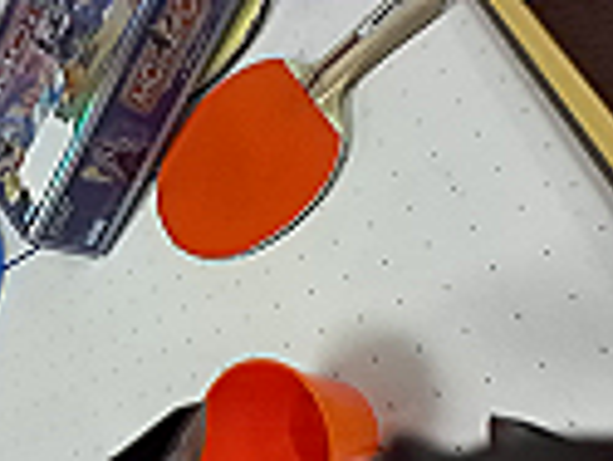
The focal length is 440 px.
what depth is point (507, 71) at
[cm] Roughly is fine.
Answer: 27 cm.
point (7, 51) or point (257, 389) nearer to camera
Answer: Point (257, 389).
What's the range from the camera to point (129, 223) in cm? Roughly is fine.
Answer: 40 cm.
